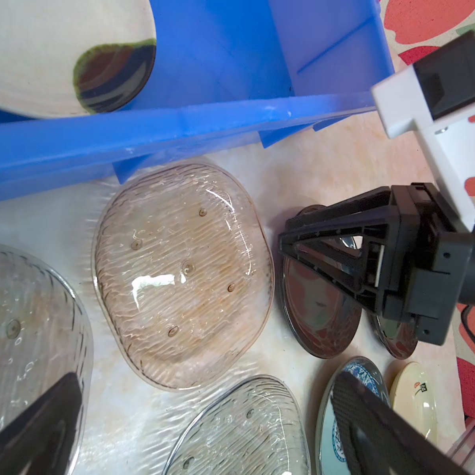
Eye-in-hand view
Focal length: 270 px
The side of the image the blue plastic bin located at x=265, y=68 must move toward to reach the white plate located at x=1, y=50 is the left.
toward the white plate located at x=1, y=50, the camera-relative depth direction for the blue plastic bin located at x=265, y=68: closer
